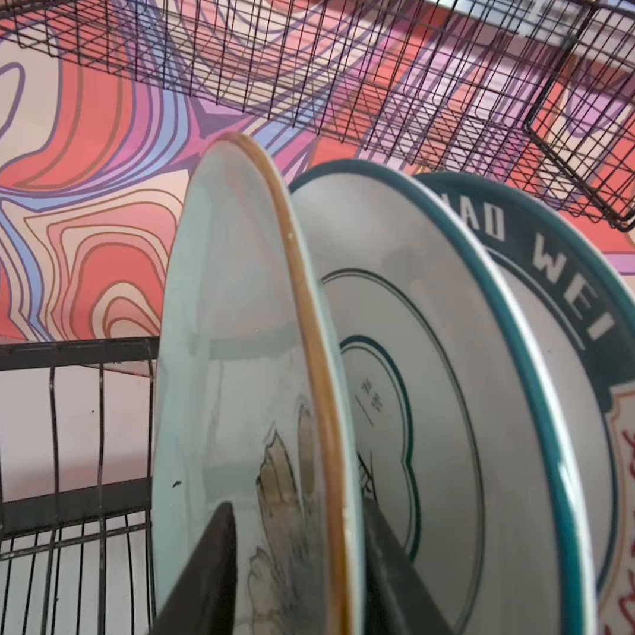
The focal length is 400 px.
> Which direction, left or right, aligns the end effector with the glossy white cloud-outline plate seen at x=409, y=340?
right
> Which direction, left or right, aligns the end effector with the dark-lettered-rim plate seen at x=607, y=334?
right
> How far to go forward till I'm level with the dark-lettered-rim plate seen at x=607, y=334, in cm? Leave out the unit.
2.5
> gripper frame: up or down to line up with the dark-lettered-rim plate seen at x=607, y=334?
up
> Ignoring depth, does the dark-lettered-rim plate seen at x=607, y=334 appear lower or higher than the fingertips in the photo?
higher
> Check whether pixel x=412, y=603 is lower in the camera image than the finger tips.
yes
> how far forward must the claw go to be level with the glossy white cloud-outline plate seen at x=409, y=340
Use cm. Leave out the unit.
4.3
